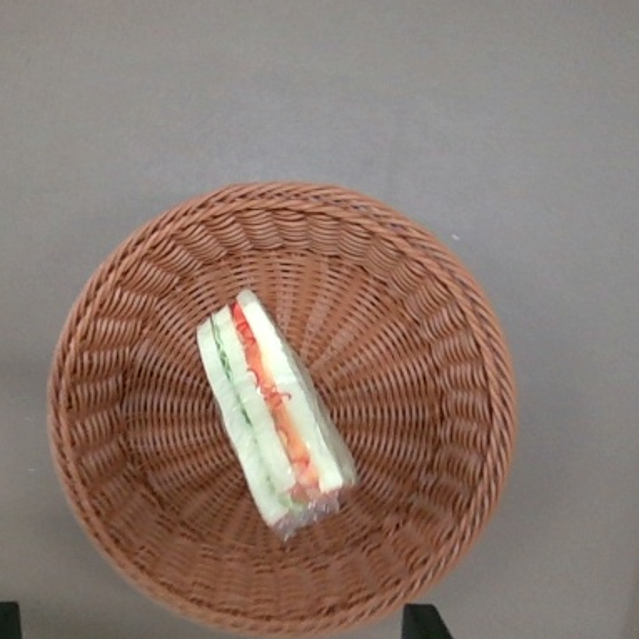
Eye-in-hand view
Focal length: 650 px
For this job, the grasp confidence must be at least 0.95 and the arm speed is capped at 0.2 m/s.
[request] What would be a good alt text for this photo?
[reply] A plastic-wrapped sandwich lies in a round brown wicker basket on a grey surface.
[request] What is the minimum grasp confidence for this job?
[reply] 0.95
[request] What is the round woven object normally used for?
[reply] It is normally used for holding, serving or carrying things such as bread or fruit.
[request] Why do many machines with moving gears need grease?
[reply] Grease reduces friction and wear where the gear teeth rub together.
[request] What distance along the pointing axis separates the jaws from the triangular sandwich at (276, 416)? No need to be exact.
[reply] About 20 cm.
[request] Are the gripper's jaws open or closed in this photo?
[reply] The gripper is open, with its two dark fingertips far apart at the bottom edge.
[request] The gripper must shift which way to line up with the triangular sandwich at (276, 416), left or right?
[reply] Confirmed: right.
